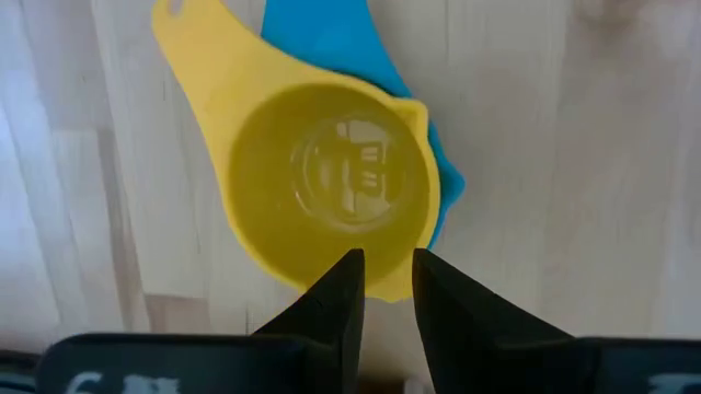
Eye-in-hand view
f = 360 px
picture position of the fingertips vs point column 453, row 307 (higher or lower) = higher
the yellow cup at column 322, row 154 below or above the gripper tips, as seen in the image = above
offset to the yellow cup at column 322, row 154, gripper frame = left: 24 millimeters, up: 20 millimeters, forward: 60 millimeters
